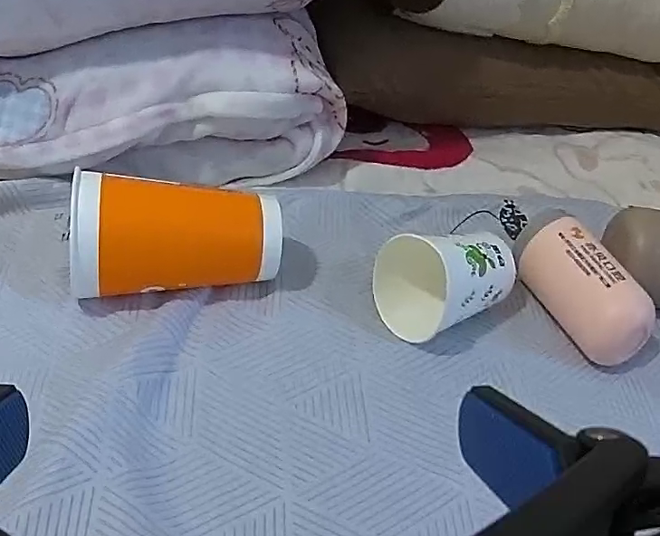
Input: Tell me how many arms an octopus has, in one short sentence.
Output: An octopus has eight arms.
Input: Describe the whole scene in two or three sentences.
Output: An orange and white paper cup, a smaller white paper cup and a pink container with dark writing lie on their sides on a pale blue-grey cloth with a pattern of lines. Behind them are a folded pale blanket and some brown and cream bedding. Dark gripper jaws with blue pads reach in at the bottom corners.
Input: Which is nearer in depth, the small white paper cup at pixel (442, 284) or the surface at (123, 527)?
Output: the surface at (123, 527)
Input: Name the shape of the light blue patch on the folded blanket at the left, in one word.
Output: Heart
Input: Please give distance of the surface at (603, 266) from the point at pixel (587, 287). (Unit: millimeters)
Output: 20 mm
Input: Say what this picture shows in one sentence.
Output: Two paper cups and a pink rounded container lie on a pale blue-grey patterned cloth, with folded bedding behind them and gripper jaws at the bottom edge.
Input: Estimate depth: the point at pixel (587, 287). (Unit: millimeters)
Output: 431 mm
